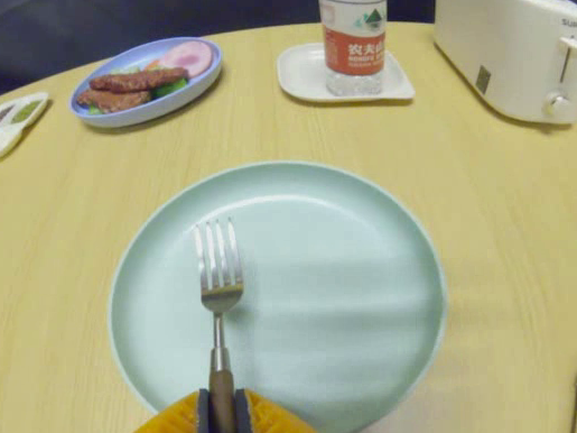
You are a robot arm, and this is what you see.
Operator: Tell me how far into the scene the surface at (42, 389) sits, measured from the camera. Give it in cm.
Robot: Approximately 19 centimetres.
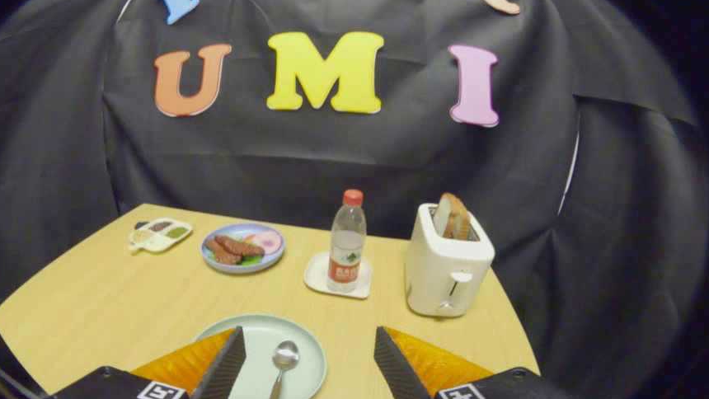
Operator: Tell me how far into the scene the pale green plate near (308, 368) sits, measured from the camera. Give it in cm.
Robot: Approximately 31 centimetres.
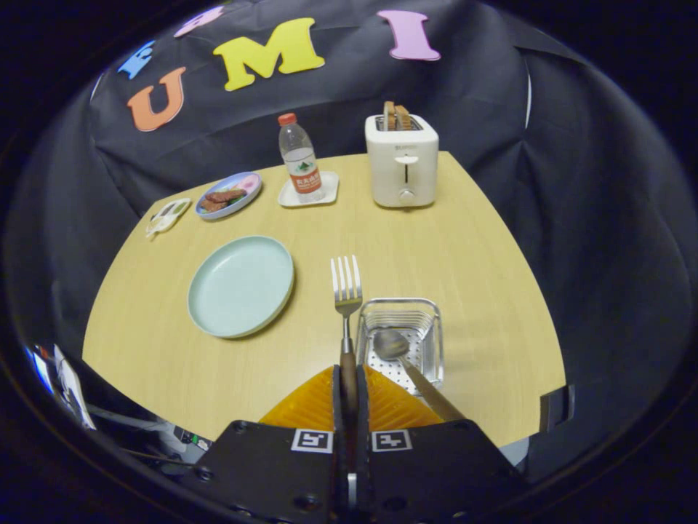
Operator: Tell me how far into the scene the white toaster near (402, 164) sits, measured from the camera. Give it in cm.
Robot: Approximately 35 centimetres.
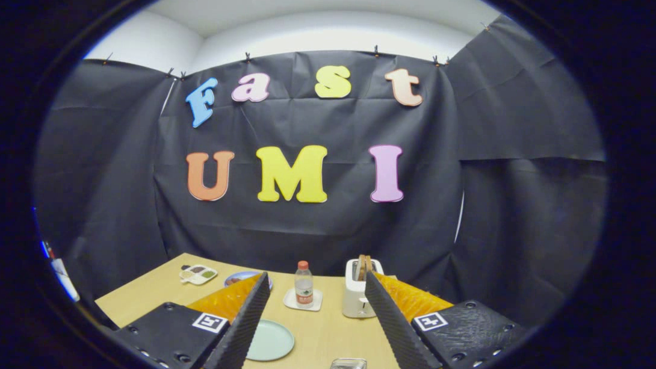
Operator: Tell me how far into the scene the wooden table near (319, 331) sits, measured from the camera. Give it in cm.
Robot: Approximately 42 centimetres.
